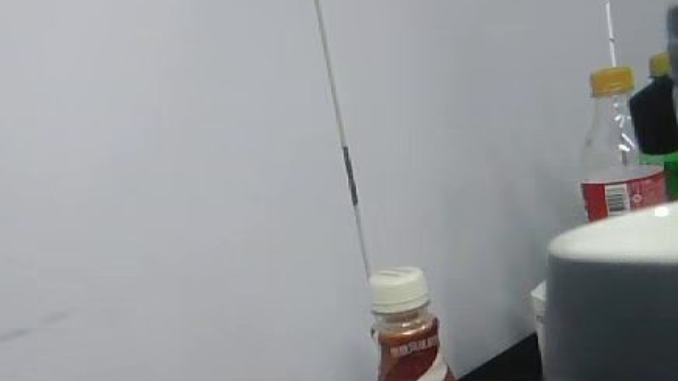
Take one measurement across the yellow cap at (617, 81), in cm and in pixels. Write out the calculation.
Physical size ≈ 3.2 cm
Edge pixels: (591, 81), (633, 81)
Size in the image = 633 − 591 = 42 px
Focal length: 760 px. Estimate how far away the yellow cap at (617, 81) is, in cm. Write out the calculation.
Distance from the camera = focal length × physical size ÷ size in the image = 760 × 3.2 ÷ 42 = 57.9 cm
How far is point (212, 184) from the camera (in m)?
0.513
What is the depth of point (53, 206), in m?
0.446
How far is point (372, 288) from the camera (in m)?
0.408
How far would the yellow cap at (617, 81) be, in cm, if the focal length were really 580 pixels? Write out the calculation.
Distance from the camera = focal length × physical size ÷ size in the image = 580 × 3.2 ÷ 42 = 44.2 cm
